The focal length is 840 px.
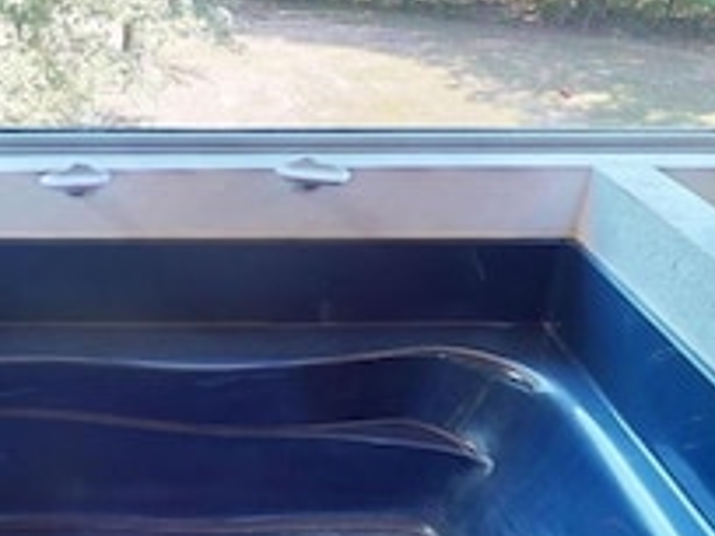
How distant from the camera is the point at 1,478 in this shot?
165 centimetres

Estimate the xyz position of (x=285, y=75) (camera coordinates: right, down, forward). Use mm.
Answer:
(-167, -393, 1775)

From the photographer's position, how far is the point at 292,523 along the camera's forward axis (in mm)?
1801

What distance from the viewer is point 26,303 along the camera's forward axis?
67.9 inches

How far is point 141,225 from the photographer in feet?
5.60

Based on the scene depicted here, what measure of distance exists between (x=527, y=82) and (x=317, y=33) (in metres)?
0.46

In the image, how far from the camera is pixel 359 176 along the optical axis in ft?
5.80

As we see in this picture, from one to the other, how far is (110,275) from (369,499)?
0.74 meters

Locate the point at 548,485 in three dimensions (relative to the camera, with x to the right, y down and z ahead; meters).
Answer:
(0.33, 0.41, 1.64)

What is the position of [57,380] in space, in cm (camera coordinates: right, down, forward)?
(-63, 23, 165)

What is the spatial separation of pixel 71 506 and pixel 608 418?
42.8 inches

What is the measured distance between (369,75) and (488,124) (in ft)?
0.93

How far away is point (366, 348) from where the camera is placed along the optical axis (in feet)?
6.01

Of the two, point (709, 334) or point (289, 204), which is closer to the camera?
point (709, 334)

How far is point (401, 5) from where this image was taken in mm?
1770

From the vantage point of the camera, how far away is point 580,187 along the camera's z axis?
1863mm

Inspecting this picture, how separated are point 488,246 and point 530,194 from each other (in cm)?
13

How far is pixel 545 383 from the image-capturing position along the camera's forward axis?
1750 millimetres

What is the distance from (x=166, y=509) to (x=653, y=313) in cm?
103
